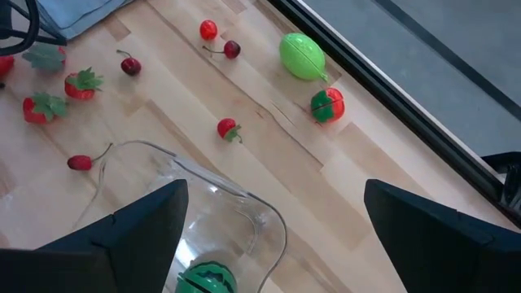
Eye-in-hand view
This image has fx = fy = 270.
What's the planar correction from the current tool axis to the grey cloth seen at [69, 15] (cm)? Answer: 26.5 centimetres left / 9.4 centimetres up
Find the offset of the strawberry seen at [82, 81] from the fingertip point, expressed in the gripper frame. In cm, please. Answer: 22.2 centimetres left / 1.6 centimetres up / 22.5 centimetres forward
How far must I translate sideways so my jaws align with the red round fruit seen at [328, 107] (cm)? Answer: 7.3 centimetres right
